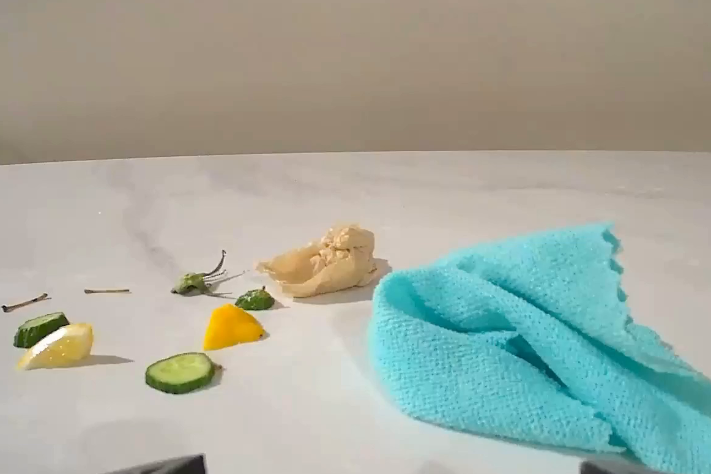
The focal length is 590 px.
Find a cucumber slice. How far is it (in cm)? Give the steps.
Location: (183, 372)
Opposite edges: (145, 382), (215, 365)
Apparent span = √((215 - 145)² + (382 - 365)²) = 72 px
Real span ≈ 2.9 cm
Distance = focal length × real span / apparent span = 590 × 2.9 / 72 = 23.8 cm
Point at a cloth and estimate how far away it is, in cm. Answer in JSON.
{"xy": [509, 338], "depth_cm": 21.5}
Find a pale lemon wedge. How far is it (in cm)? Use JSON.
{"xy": [69, 342], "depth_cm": 26.0}
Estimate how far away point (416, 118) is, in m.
1.097
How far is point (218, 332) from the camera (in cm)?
27.8
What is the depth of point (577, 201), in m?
0.575
